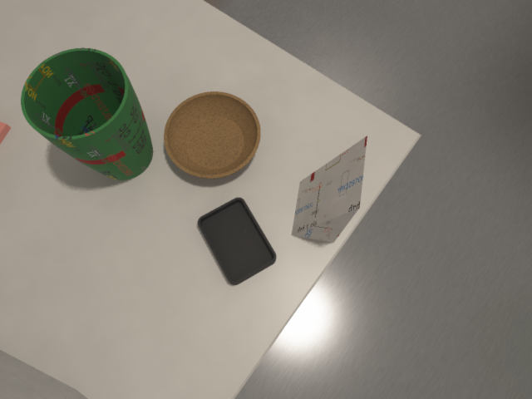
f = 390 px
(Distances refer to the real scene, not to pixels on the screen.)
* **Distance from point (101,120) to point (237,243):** 7 inches
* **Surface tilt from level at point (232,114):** 44 deg
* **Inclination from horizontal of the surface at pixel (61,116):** 85 deg
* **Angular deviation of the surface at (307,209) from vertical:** 20 deg
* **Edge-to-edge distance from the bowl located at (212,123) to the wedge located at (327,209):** 2 inches
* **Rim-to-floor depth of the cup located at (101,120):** 4 inches
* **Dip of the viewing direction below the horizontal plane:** 71 deg
